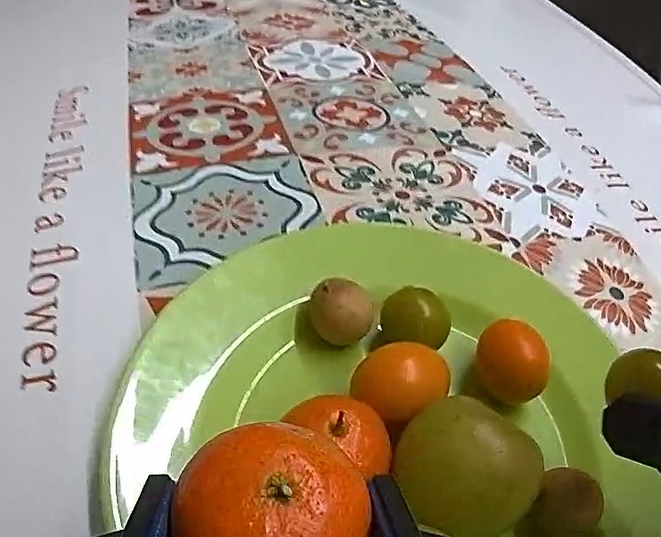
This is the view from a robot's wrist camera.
What's the distance to the green plate at (188, 351) from the camera position? Tell me briefly. -> Along the camera's viewing axis, the green plate at (188, 351) is 20.2 cm out.
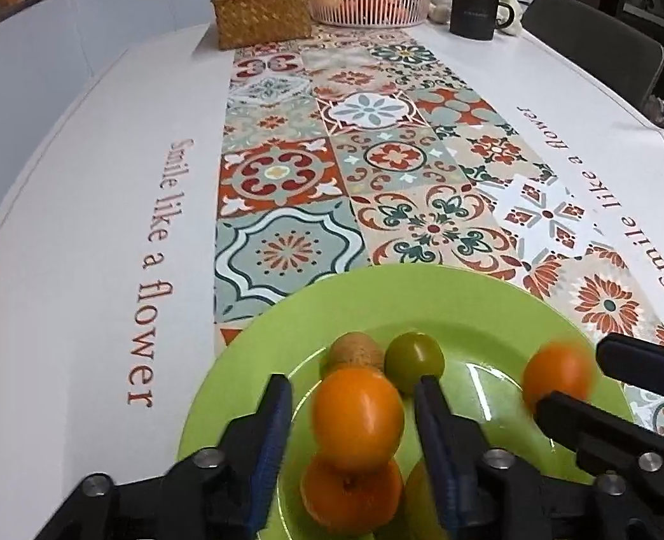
What's the distance to the yellow-green fruit at (421, 510) from the camera position? Tell me briefly. -> Along the camera's viewing axis, the yellow-green fruit at (421, 510) is 11.7 cm out.
